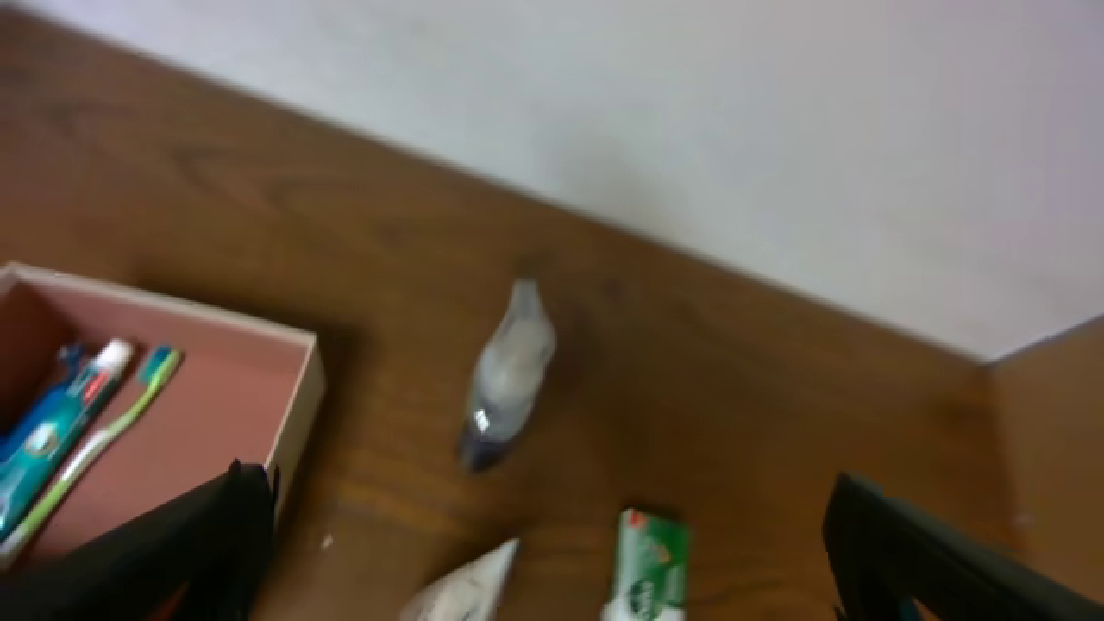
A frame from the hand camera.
distance from the bottle located at (514, 356) to the toothpaste tube located at (652, 537): 205 mm
the bottle located at (514, 356) breadth: 43 mm
nearer item, the bottle located at (514, 356) vs the toothpaste tube located at (652, 537): the bottle
